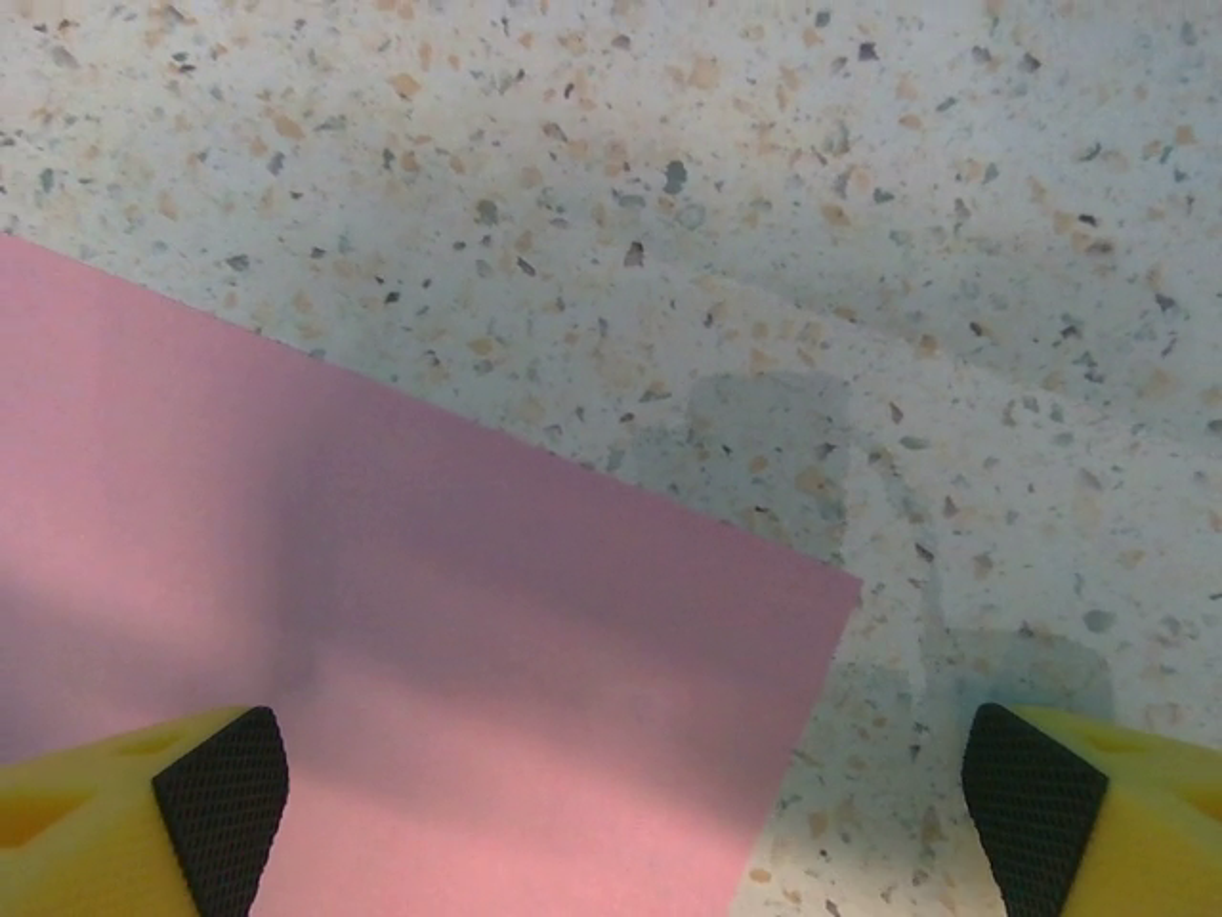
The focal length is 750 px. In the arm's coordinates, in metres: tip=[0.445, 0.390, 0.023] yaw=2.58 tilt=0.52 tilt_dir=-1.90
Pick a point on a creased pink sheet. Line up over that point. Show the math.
Creased pink sheet: at (541, 679)
Going straight down, the gripper lands at: (633, 722)
Gap right in the image ≈ -0.013 m
Gap up in the image ≈ 0.005 m
Image right, in the arm's axes = (cos(yaw), sin(yaw)) = (cos(2.58), sin(2.58)) = (-0.846, 0.533)
Image up, in the arm's axes = (-sin(yaw), cos(yaw)) = (-0.533, -0.846)
Move = gap right × image right + gap up × image up = -0.013 × (-0.846, 0.533) + 0.005 × (-0.533, -0.846) = (0.008, -0.011) m
Goal = tip + move = (0.445, 0.390) + (0.008, -0.011) = (0.453, 0.379) m
Distance to move = √(0.008² + (-0.011)²) = 0.014 m
Lined up already (within 0.02 m)? 0.014 < 0.02, so yes
